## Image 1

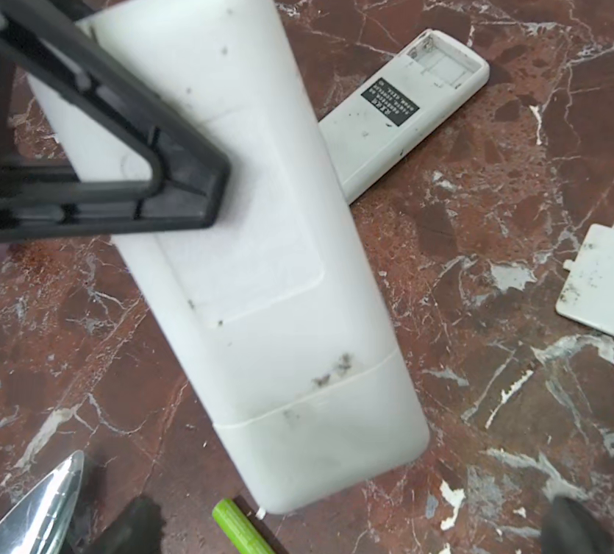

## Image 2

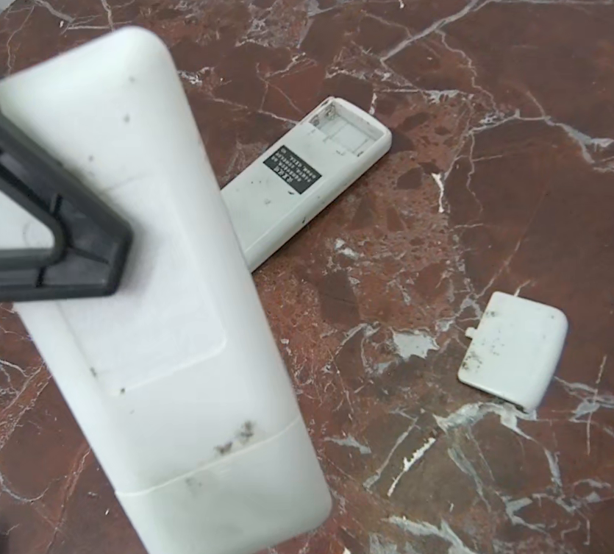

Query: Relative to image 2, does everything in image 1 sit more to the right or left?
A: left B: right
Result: B
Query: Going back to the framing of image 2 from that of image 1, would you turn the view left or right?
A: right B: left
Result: A
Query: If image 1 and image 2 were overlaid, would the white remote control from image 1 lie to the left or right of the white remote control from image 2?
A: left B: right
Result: B
